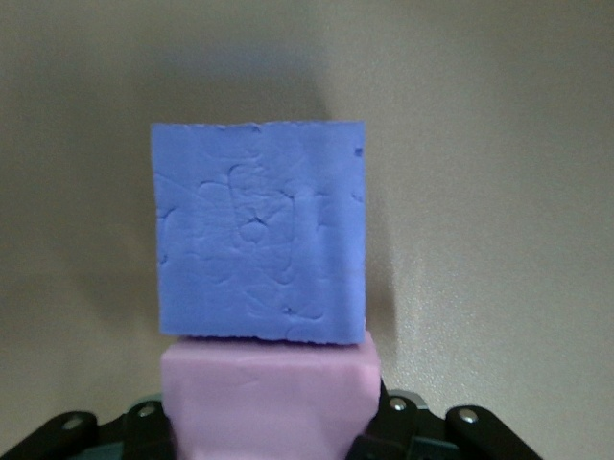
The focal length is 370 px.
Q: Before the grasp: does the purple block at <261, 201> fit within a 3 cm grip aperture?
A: no
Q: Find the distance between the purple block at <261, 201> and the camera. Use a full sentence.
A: The purple block at <261, 201> lies at roughly 10 cm from the camera.
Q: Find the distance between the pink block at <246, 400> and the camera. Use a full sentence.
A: The z-distance from the camera to the pink block at <246, 400> is 10 cm.
